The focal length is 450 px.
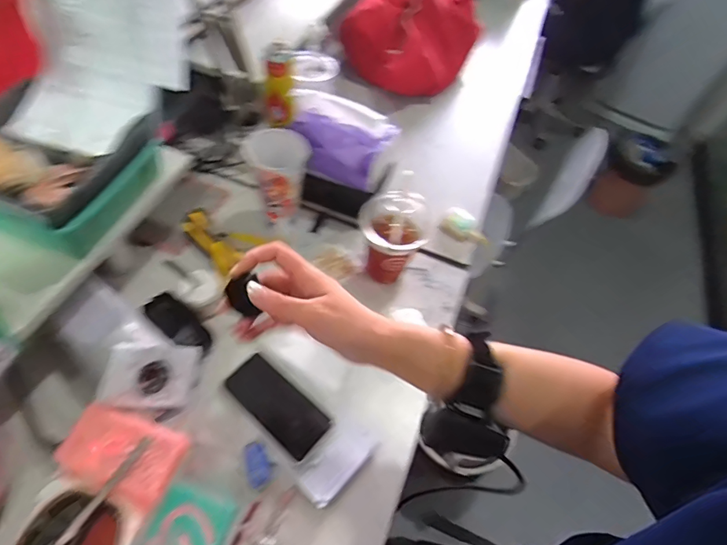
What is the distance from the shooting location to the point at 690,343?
31.5 cm

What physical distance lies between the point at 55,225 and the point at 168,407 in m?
0.237

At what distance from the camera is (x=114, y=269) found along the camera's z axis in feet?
2.132

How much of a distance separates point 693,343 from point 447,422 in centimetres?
19.2

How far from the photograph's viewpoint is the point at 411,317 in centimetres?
67.3

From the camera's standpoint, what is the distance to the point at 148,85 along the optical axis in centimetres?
48.9

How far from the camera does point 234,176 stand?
0.805 meters

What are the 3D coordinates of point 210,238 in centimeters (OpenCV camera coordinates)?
(-24.0, -5.3, 69.8)

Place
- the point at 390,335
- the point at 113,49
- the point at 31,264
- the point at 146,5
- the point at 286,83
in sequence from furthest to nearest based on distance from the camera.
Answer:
1. the point at 286,83
2. the point at 31,264
3. the point at 113,49
4. the point at 146,5
5. the point at 390,335

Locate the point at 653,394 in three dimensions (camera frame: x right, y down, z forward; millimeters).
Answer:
(198, 84, 310)

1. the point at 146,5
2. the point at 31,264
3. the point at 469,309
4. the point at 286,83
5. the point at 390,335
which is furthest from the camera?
the point at 469,309

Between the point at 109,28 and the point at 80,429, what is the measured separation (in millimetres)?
434

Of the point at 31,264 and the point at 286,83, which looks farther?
the point at 286,83

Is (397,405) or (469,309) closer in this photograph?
(397,405)

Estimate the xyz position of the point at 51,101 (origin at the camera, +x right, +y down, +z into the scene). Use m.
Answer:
(-0.364, -0.200, 0.513)

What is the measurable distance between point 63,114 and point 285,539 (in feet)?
1.777

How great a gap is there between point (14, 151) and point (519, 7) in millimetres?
1570

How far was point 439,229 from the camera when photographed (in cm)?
76.2

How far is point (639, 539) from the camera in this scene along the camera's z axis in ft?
0.750

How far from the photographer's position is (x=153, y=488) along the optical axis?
0.465 metres

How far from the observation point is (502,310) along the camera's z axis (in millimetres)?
1675

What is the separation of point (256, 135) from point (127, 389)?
39.3 centimetres

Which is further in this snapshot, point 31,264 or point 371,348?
point 31,264
